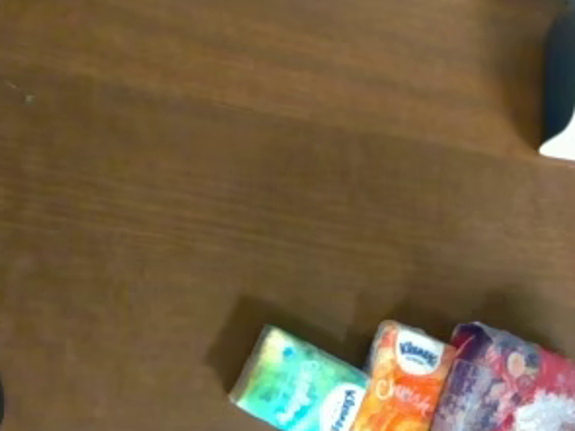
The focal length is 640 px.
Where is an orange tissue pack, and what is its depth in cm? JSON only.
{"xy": [408, 361], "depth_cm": 42.2}
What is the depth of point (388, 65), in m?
0.490
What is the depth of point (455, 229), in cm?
47.8
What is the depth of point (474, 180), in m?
0.490
